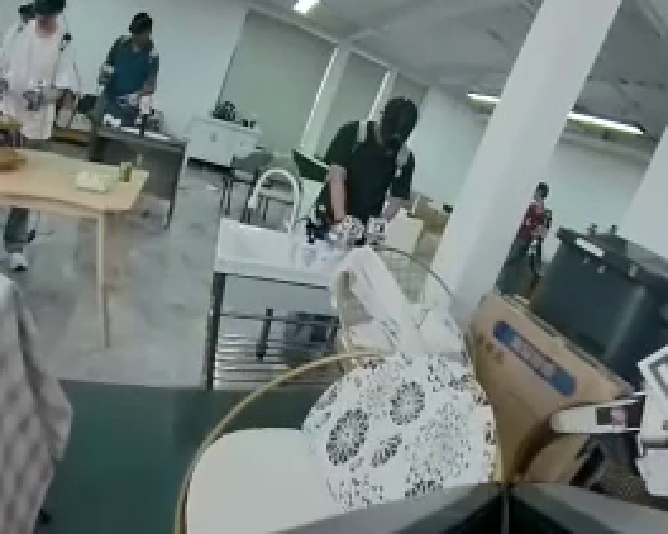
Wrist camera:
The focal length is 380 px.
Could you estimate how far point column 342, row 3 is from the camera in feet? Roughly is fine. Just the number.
16
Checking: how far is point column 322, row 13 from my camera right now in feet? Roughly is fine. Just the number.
18
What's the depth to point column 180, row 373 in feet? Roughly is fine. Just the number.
7
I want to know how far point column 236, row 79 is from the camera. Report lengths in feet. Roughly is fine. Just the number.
20
